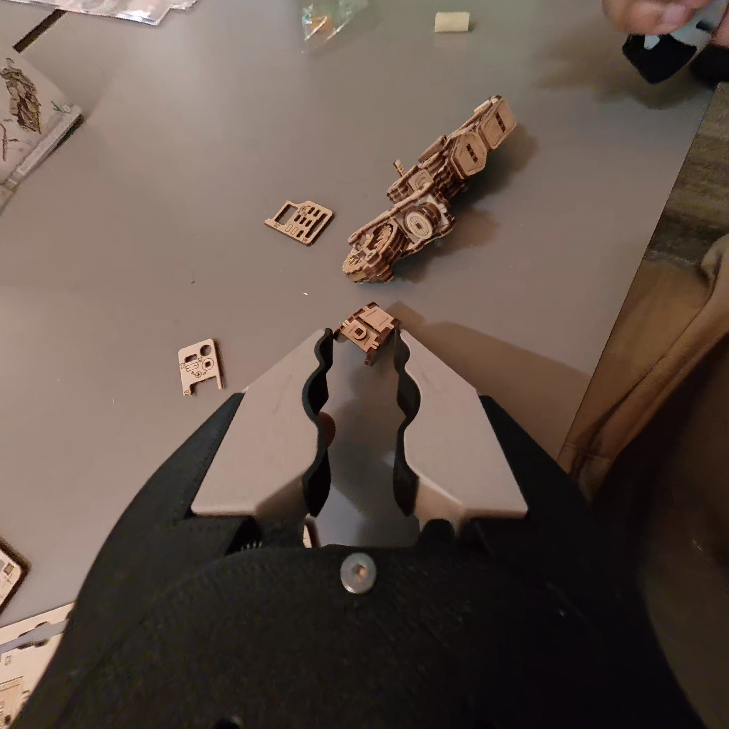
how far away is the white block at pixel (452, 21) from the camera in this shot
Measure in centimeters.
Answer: 22.9 centimeters
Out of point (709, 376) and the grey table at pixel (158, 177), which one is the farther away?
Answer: the grey table at pixel (158, 177)
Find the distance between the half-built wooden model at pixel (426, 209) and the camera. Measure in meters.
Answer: 0.130 meters
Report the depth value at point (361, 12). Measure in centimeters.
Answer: 25.6 centimeters
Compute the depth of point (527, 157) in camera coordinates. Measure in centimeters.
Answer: 19.2 centimeters
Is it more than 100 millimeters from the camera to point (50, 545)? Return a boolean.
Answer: true
